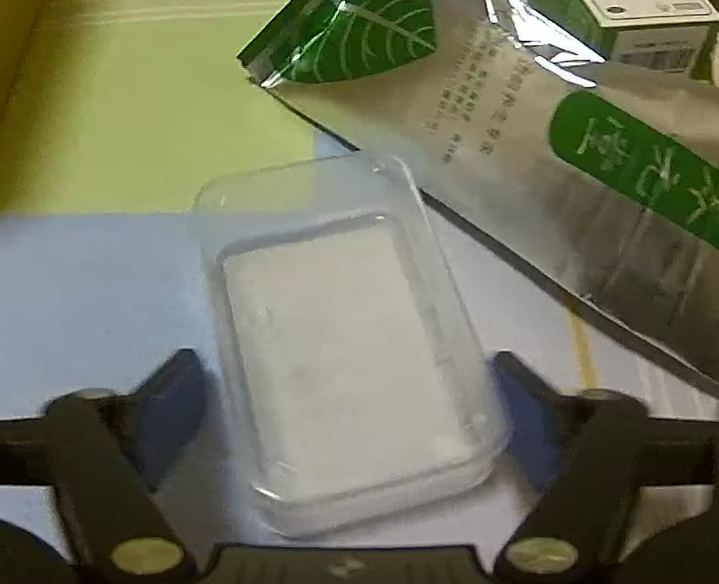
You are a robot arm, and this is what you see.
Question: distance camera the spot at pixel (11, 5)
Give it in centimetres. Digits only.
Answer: 21.4

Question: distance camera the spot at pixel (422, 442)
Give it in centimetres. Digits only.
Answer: 16.6

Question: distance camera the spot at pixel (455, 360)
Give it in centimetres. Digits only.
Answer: 17.7

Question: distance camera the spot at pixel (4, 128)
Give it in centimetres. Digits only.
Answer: 21.5

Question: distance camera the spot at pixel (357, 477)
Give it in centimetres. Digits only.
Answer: 16.2

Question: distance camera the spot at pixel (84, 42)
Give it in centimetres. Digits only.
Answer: 23.7

